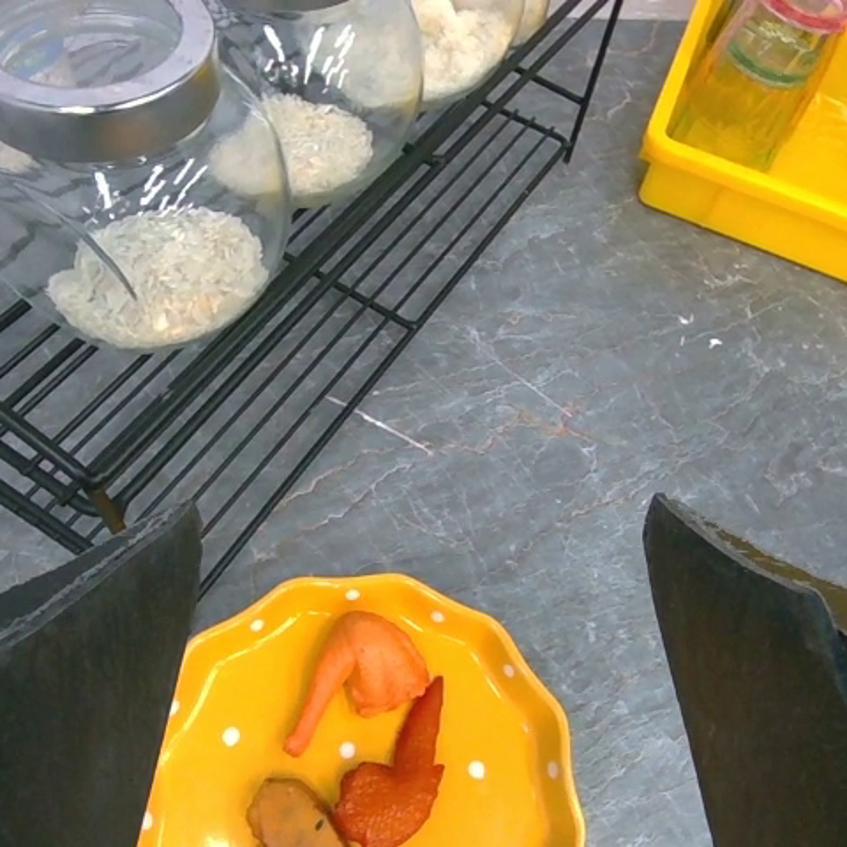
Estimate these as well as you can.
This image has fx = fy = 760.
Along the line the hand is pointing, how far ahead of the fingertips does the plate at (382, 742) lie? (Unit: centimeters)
3.0
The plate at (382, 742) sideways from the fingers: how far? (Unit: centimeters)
left 2.2
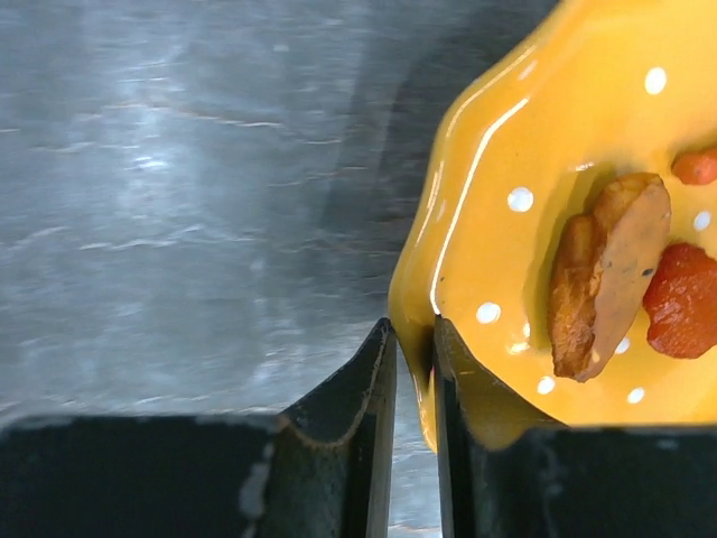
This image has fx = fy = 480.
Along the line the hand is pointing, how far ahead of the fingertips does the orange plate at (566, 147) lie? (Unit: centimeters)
3.9
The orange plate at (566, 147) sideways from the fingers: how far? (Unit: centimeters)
right 4.6
